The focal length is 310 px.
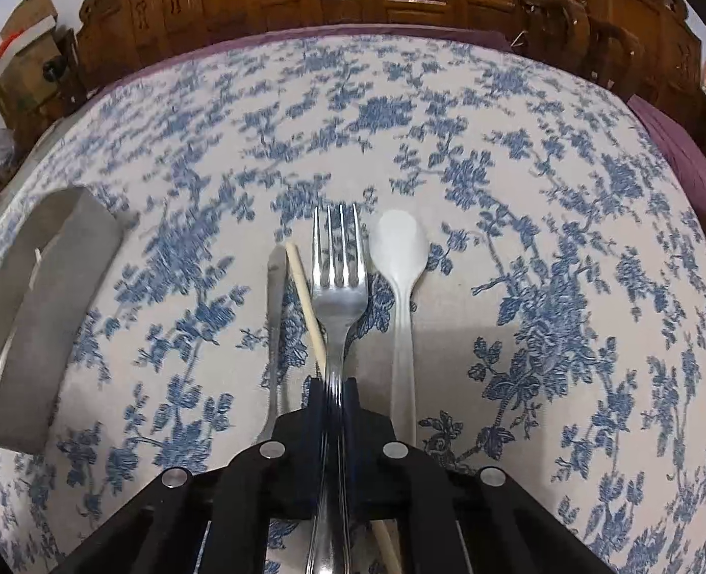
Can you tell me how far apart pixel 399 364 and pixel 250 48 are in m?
0.571

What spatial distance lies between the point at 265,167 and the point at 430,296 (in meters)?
0.152

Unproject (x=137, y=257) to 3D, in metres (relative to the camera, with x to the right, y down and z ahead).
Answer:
(-0.153, -0.024, 0.186)

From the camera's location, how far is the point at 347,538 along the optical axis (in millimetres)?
96

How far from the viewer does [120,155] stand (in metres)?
0.277

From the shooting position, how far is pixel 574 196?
0.605 feet

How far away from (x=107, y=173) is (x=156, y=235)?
180 millimetres

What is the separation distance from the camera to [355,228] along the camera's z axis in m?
0.174

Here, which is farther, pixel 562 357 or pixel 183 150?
pixel 183 150

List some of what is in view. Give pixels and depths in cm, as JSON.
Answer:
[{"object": "shiny metal fork", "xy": [338, 294], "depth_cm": 15.1}]

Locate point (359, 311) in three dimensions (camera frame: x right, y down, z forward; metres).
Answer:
(0.003, 0.011, 0.147)

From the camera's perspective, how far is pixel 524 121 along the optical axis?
0.766 feet

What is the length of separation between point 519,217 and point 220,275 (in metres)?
0.185

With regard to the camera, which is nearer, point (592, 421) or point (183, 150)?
point (592, 421)

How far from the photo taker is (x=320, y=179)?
20.2 cm

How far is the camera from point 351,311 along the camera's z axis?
146mm

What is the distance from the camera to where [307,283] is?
16.2 cm

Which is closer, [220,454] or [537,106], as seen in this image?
[220,454]
